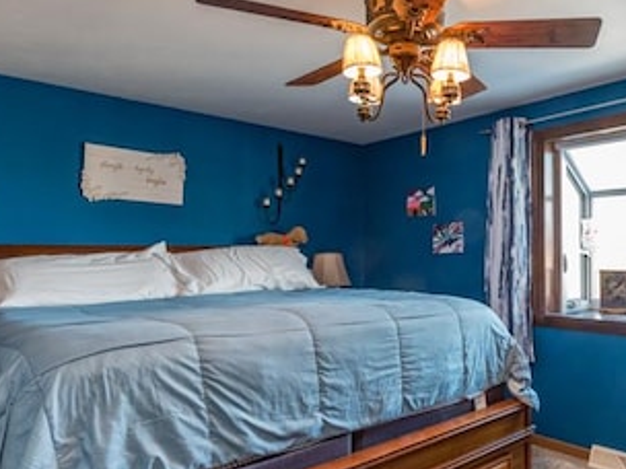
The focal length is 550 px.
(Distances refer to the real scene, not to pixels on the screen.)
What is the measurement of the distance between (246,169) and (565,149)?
2.37 meters

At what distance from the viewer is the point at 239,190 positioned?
440 centimetres

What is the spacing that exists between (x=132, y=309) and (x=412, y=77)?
5.16 ft

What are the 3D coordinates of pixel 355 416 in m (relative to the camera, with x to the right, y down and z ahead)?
(0.17, 0.66, 2.00)

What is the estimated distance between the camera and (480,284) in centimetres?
393

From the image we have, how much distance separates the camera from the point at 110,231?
389cm

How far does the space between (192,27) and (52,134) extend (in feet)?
4.75

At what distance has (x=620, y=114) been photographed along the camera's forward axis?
2.97 meters

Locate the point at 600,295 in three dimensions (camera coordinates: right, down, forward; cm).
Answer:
(187, 40, 327)

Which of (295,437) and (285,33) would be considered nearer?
(295,437)

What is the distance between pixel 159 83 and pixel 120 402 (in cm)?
243

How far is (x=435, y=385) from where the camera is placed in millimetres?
2220

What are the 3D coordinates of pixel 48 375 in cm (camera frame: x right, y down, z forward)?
(-64, 36, 157)

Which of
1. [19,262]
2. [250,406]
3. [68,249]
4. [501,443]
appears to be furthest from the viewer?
[68,249]

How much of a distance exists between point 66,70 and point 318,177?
1.97 m

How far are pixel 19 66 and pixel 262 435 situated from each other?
2623 mm

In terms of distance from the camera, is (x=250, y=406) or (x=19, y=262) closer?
(x=250, y=406)

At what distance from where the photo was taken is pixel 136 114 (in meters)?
4.01

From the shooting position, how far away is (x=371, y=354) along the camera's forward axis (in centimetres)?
206

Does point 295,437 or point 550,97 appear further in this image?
point 550,97

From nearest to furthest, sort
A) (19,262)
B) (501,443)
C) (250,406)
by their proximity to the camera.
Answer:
(250,406)
(501,443)
(19,262)

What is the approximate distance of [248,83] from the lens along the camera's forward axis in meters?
3.47

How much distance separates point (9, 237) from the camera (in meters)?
3.58
